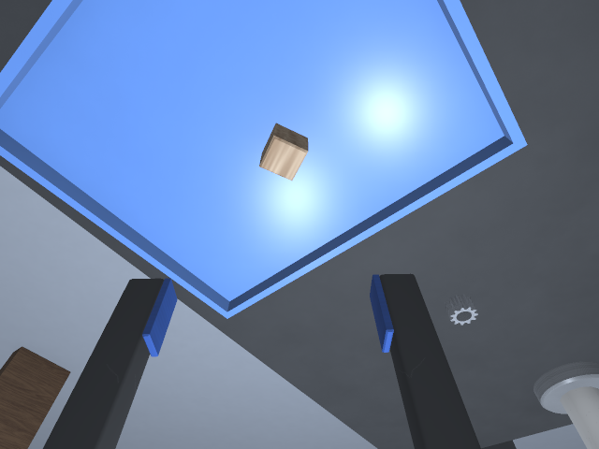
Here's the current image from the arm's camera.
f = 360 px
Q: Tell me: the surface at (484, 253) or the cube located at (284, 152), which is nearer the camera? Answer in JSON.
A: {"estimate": "cube located at (284, 152)"}
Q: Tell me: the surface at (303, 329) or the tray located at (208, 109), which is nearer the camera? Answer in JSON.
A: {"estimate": "tray located at (208, 109)"}
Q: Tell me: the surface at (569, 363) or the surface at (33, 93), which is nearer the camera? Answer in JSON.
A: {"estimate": "surface at (33, 93)"}
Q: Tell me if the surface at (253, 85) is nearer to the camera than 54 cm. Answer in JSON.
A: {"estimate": true}
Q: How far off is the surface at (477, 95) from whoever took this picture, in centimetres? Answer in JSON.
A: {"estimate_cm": 25.6}
